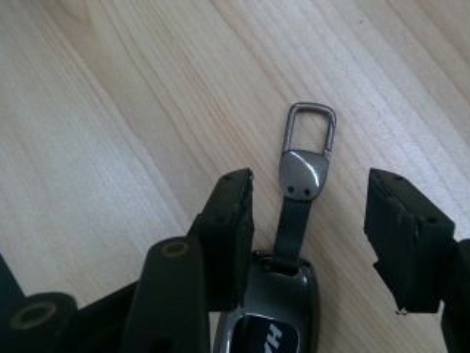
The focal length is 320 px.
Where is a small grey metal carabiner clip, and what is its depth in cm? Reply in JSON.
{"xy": [303, 165], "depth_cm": 13.4}
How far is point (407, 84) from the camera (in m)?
0.141
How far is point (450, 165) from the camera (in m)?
0.138
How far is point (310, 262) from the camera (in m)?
0.131
